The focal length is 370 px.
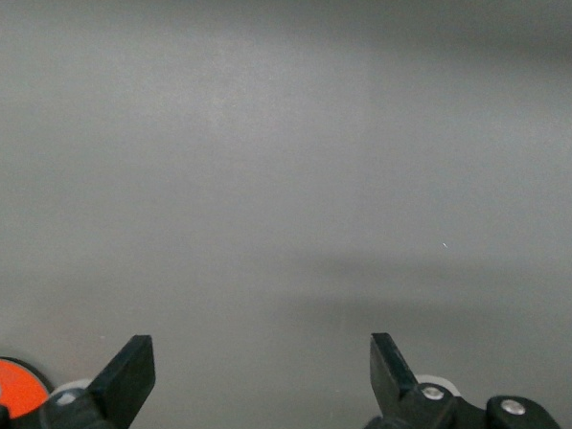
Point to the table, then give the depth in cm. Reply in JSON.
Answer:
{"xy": [262, 353], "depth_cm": 58.4}

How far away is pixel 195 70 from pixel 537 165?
1.662 feet

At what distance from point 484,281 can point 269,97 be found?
41.8cm

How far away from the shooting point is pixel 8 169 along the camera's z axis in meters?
0.560

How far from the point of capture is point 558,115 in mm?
516

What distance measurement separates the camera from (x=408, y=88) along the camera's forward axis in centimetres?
51.9

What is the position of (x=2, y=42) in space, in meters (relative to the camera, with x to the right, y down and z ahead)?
(-0.408, -0.247, 0.534)

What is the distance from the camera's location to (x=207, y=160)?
1.788ft

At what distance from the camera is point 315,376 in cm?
58.5

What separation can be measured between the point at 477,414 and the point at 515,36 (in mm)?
564

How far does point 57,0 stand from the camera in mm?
523

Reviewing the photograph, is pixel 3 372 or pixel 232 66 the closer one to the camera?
pixel 232 66

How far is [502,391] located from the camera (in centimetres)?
57.6

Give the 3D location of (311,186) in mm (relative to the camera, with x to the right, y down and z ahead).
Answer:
(38, -41, 544)

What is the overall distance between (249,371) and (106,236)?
1.010ft

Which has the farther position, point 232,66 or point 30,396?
point 30,396

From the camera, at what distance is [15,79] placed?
0.540 m
